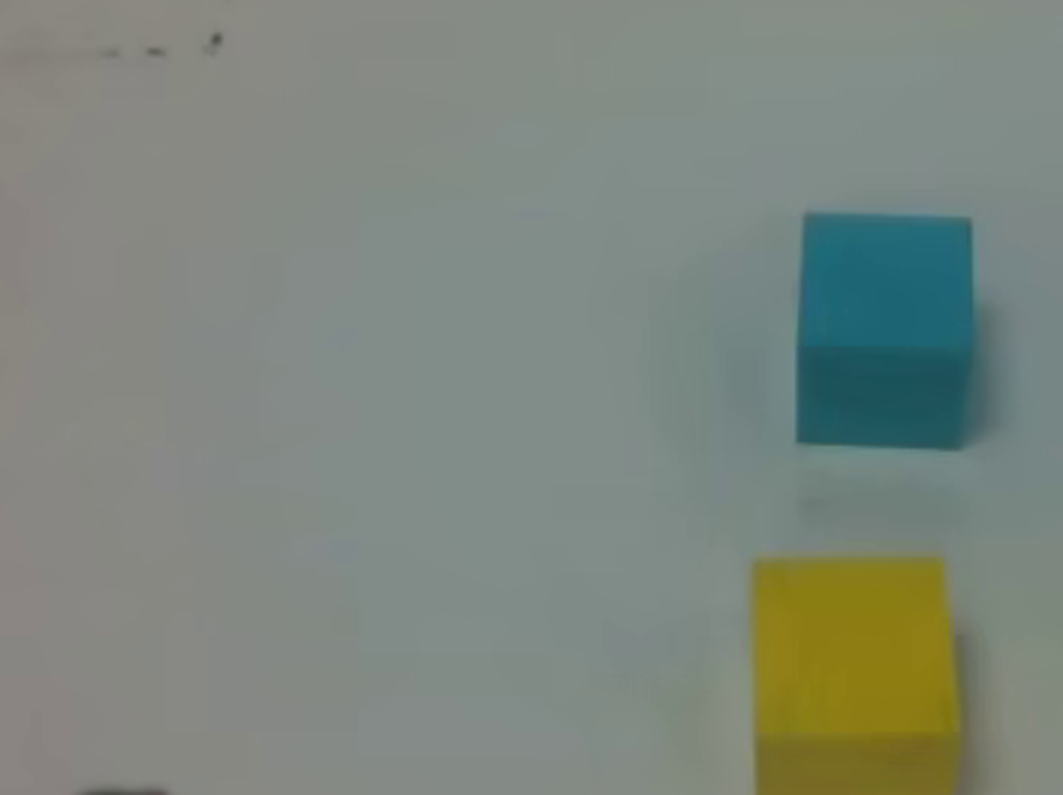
Q: Determine whether the blue cube located at x=886, y=320 is narrower than 7 cm. (yes/no)
A: yes
Q: The blue cube located at x=886, y=320 and the yellow block located at x=859, y=739: which of them is farther from the lens?
A: the blue cube
